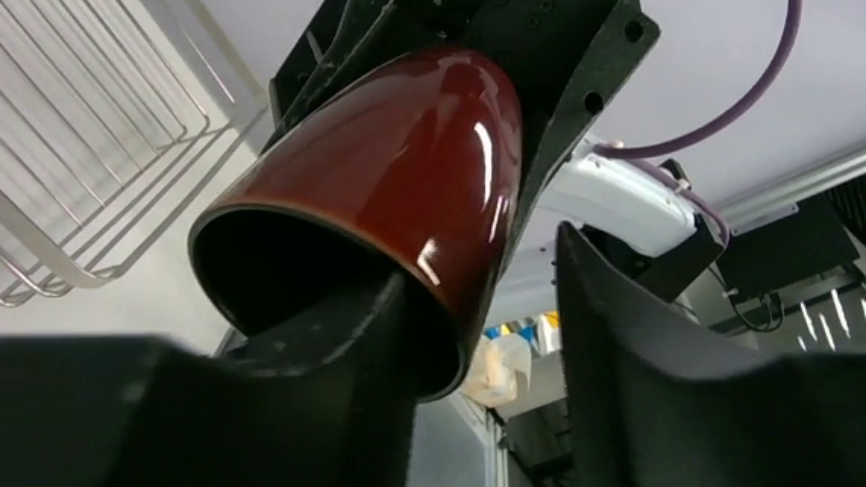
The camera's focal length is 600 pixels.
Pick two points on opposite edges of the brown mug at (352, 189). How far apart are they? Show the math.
True span ~ 6.0 cm
Opposite edges: (260, 157), (505, 244)
Span in pixels = sqrt((505 - 260)**2 + (244 - 157)**2) = 260 px
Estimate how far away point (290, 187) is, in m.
0.117
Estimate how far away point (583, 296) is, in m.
0.097
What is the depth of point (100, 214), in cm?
47.9
